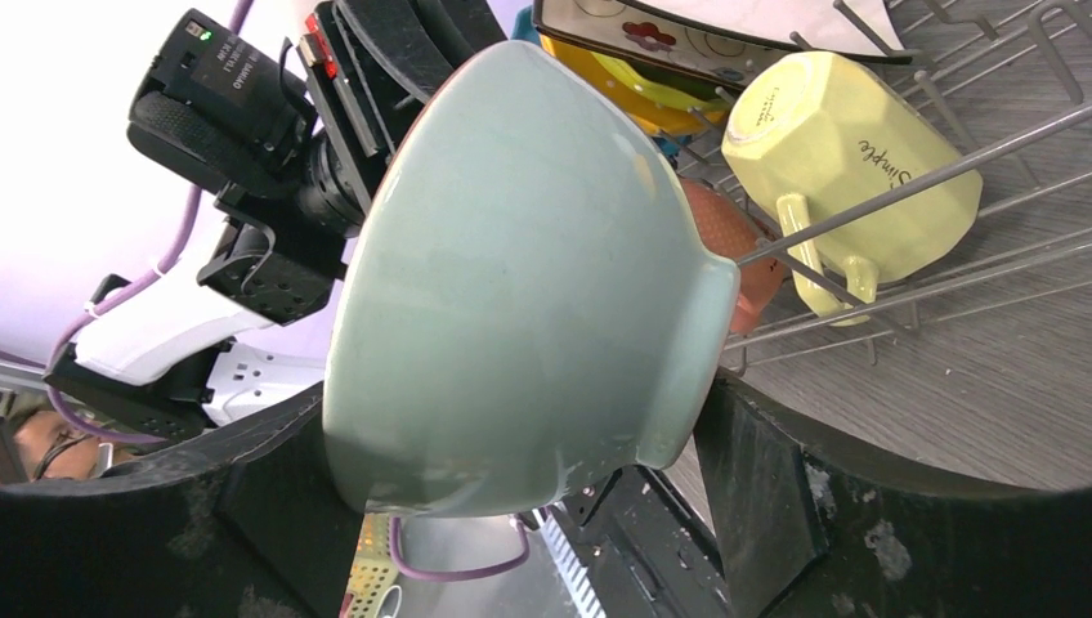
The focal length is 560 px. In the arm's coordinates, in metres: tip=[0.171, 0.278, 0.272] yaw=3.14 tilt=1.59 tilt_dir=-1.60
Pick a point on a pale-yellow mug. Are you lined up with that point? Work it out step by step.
Pale-yellow mug: at (828, 140)
Going straight down, the gripper lands at: (990, 554)
Error right in the image ≈ 0.064 m (measured in the arm's xy plane; from this camera angle, the point appears left of the landing spot)
Error up in the image ≈ 0.131 m
Image right, in the arm's axes = (cos(yaw), sin(yaw)) = (cos(3.14), sin(3.14)) = (-1.000, 0.002)
Image up, in the arm's axes = (-sin(yaw), cos(yaw)) = (-0.002, -1.000)
Move = error right × image right + error up × image up = 0.064 × (-1.000, 0.002) + 0.131 × (-0.002, -1.000) = (-0.064, -0.131) m
New position = tip + move = (0.171, 0.278) + (-0.064, -0.131) = (0.107, 0.147) m
Distance to move = √((-0.064)² + (-0.131)²) = 0.146 m
Lined up (within 0.02 m)? 0.146 ≥ 0.02, so no
